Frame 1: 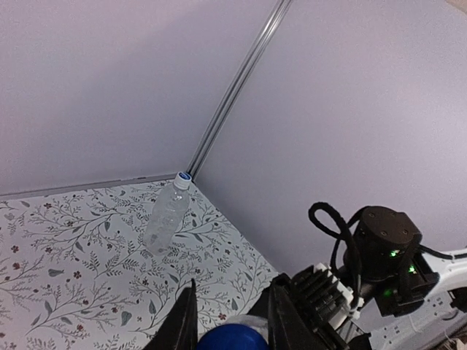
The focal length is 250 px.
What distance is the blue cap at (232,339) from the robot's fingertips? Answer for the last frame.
Something like 18 millimetres.
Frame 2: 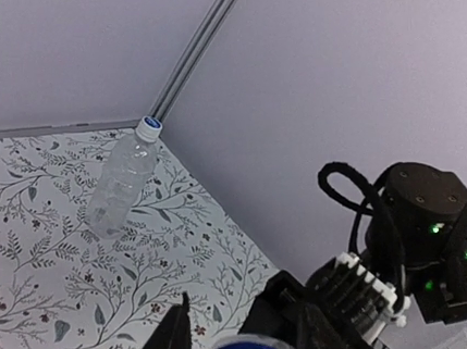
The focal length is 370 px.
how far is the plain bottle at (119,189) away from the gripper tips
About 447 millimetres straight-line.
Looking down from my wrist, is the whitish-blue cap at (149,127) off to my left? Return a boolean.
true
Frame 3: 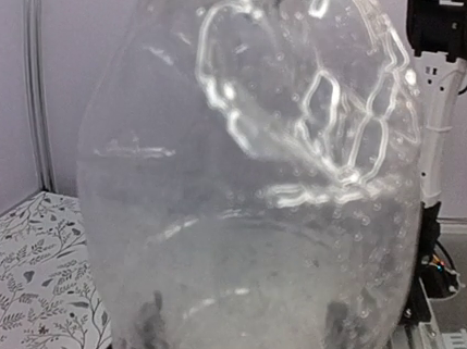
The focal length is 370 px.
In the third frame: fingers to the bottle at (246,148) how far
About 63 millimetres straight-line.
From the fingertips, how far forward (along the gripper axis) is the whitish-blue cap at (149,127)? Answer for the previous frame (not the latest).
About 364 millimetres, forward only.
